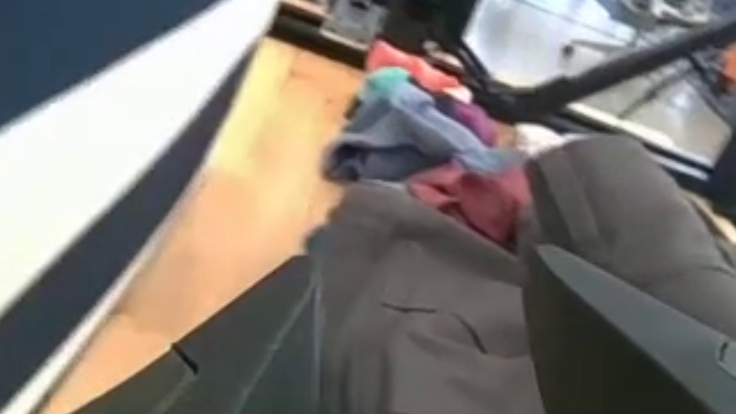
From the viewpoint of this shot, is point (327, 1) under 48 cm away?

nope

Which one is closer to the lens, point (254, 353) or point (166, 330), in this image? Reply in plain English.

That would be point (254, 353).

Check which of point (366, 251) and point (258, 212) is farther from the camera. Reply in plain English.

The farther one is point (258, 212).

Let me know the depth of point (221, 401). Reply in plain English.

Close to 6.4 cm.

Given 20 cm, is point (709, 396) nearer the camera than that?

yep

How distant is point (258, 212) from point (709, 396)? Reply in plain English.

Around 37.0 cm.

